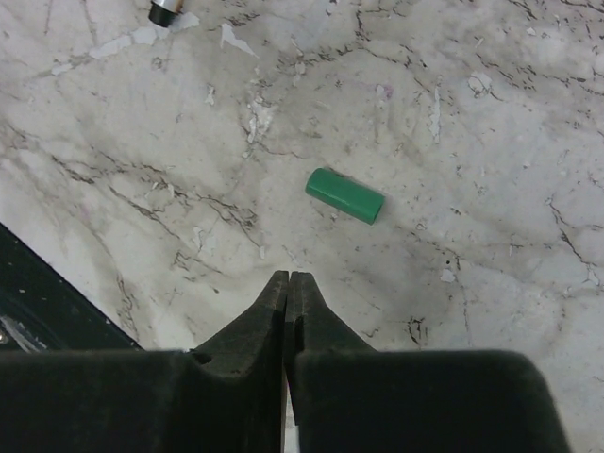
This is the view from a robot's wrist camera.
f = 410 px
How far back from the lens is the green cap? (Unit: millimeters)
162
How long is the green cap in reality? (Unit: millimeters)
31
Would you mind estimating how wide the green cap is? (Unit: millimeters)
12
